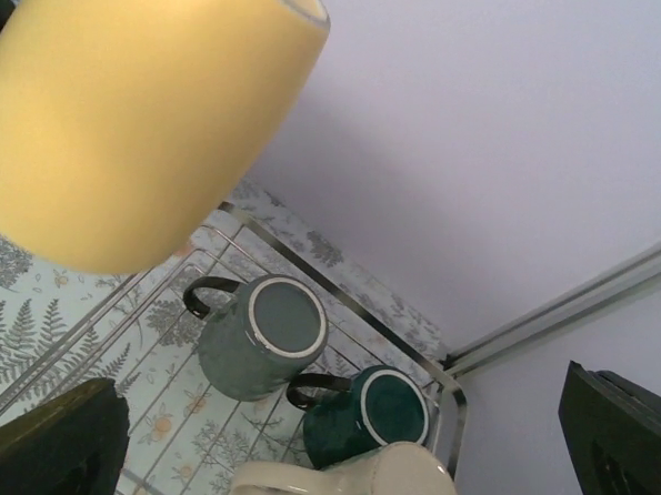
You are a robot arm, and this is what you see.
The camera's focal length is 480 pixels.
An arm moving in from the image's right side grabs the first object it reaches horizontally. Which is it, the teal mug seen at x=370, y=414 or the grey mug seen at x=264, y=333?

the teal mug

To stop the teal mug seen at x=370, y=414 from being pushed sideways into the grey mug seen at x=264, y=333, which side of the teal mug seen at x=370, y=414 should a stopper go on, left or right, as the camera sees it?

left

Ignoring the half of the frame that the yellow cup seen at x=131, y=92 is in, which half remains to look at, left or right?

right

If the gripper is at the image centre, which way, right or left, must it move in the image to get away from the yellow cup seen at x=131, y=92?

right

